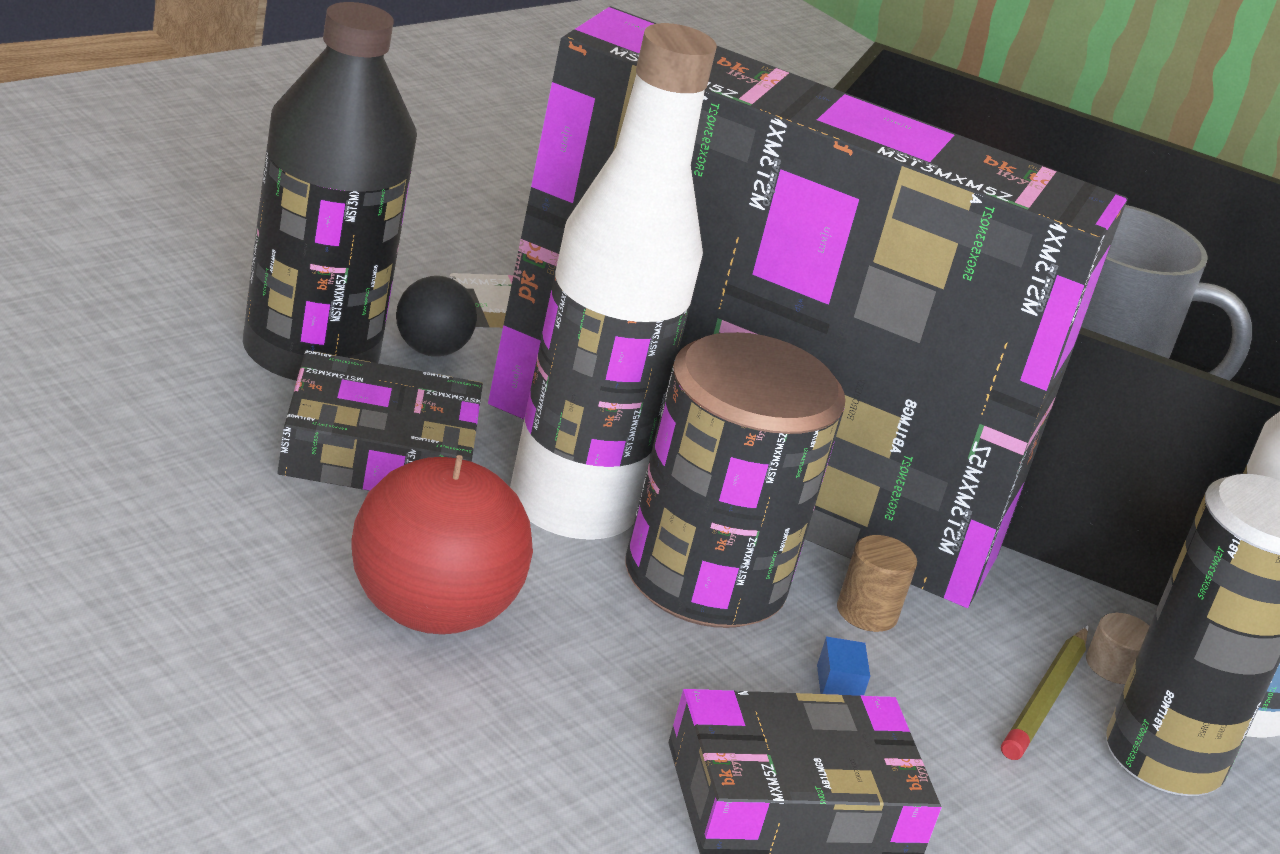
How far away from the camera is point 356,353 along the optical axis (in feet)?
3.436

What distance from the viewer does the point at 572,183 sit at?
3.247 ft

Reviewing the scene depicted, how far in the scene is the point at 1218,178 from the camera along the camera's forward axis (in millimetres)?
1195

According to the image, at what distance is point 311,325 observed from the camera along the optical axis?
102.9cm

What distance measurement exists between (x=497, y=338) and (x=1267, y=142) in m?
0.585

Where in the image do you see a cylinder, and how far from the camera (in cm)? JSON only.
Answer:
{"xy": [1116, 646], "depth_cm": 96.8}

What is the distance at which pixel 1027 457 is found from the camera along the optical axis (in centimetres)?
98.1

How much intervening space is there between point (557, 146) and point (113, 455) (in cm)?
24.0

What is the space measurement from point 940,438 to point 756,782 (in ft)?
0.697

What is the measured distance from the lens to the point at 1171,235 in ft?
3.827

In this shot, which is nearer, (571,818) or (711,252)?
(571,818)

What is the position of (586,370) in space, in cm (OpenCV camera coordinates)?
(-2.3, -2.4, 93.9)

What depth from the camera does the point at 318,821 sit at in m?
0.803

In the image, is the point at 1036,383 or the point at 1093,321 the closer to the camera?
the point at 1036,383

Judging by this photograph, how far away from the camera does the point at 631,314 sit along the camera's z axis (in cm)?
92.3

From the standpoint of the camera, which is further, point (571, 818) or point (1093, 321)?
point (1093, 321)

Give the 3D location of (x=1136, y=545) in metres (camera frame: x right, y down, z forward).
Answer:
(0.232, 0.055, 1.026)

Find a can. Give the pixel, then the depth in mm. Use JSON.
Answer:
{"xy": [733, 478], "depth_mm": 905}

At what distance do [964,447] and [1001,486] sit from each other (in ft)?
0.078
